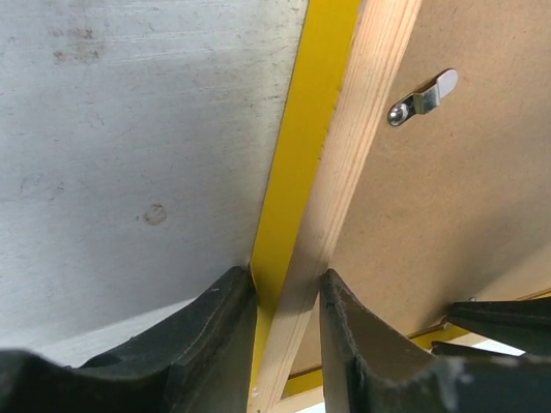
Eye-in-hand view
The z-distance from the camera to the spot at pixel (89, 74) is 9 cm.
By my estimate, the spot at pixel (90, 324) is 13 cm from the camera.
Of the spot at pixel (0, 107) and the spot at pixel (154, 293), the one in front from the camera's view is the spot at pixel (0, 107).
The depth of the spot at pixel (496, 318) exceeds that of the spot at pixel (54, 104) by 10 cm.
Along the camera's viewing axis, the small metal turn clip seen at (423, 97) is 13 cm out.
From where the picture was taken, the spot at pixel (148, 343) is about 8 cm away.
The distance of the spot at pixel (496, 318) from the small metal turn clip seen at (423, 97) is about 12 cm.
